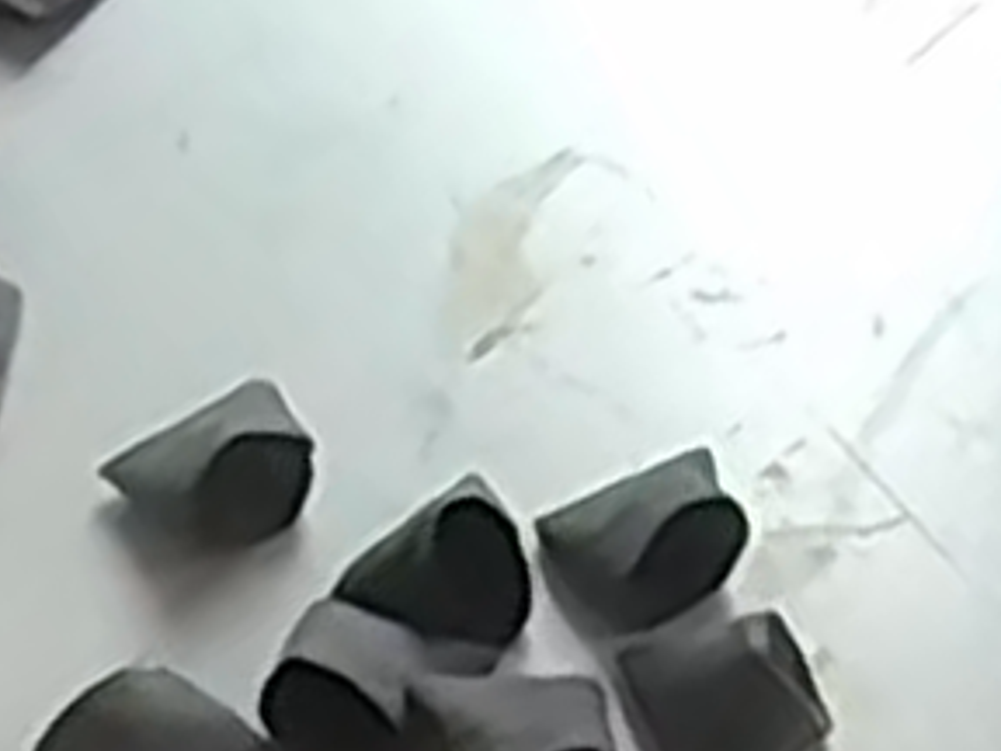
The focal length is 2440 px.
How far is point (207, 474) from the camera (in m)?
0.530
